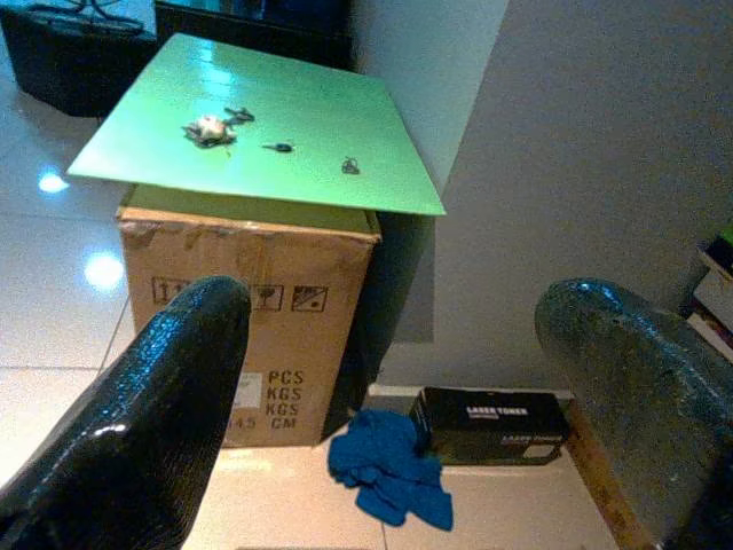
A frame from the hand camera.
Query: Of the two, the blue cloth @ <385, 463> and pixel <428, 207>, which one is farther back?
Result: the blue cloth @ <385, 463>
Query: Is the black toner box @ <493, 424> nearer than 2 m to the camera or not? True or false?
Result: true
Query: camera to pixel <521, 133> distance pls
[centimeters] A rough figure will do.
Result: 62 cm
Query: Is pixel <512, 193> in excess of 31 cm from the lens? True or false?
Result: true
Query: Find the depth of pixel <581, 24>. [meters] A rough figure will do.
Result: 0.54 m
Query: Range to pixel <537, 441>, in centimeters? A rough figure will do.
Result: 94 cm
